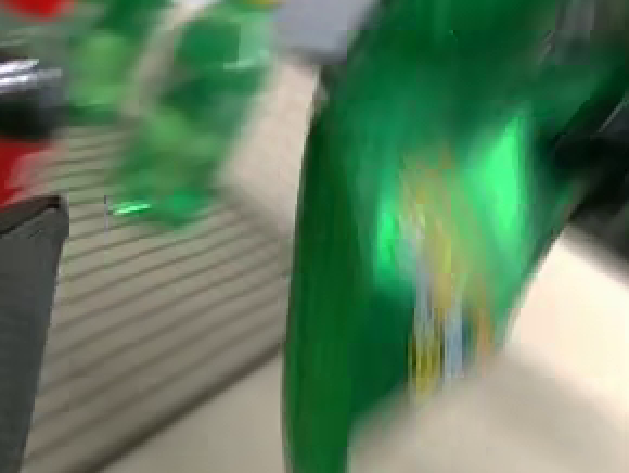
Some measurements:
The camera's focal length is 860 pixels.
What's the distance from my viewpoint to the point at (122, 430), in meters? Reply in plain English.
0.348 m from the camera.
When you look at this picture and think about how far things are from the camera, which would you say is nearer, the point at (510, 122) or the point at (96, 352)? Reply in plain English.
Closer: the point at (510, 122)
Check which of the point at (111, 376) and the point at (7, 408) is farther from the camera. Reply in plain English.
I'd go with the point at (111, 376).
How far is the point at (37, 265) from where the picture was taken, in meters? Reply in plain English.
It's about 0.092 m away.
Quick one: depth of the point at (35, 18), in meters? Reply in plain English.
Somewhere near 0.290 m.
